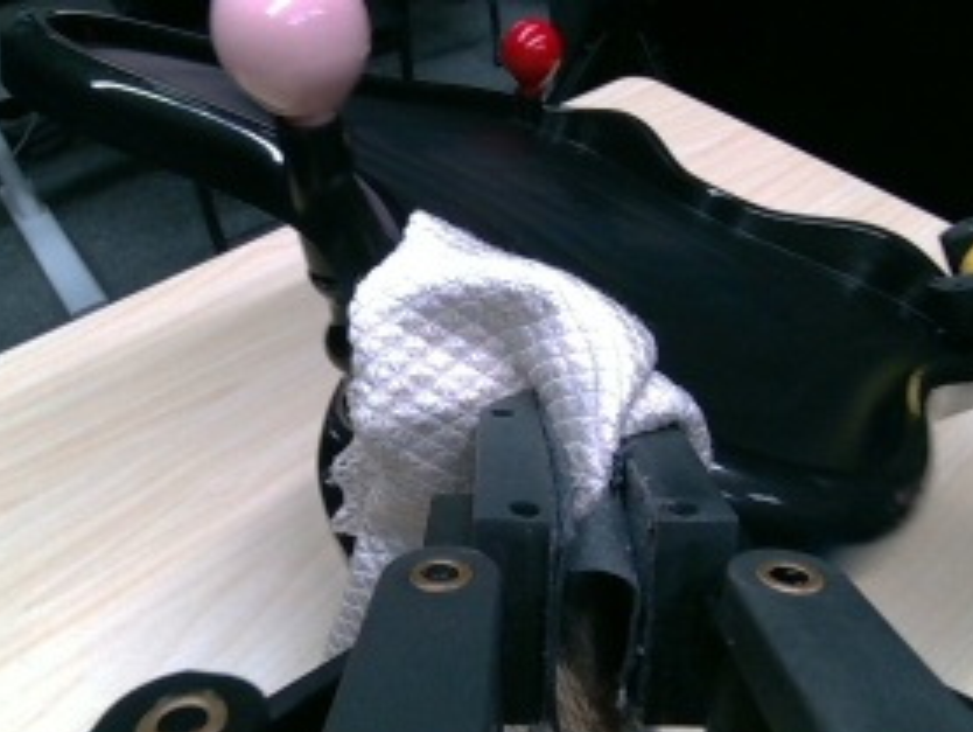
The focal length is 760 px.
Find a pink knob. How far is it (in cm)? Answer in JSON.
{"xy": [292, 50], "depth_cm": 15.0}
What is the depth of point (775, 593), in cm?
7.0
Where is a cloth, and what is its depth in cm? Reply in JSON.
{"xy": [491, 358], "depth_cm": 11.7}
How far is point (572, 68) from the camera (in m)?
1.528
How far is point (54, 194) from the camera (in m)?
1.623
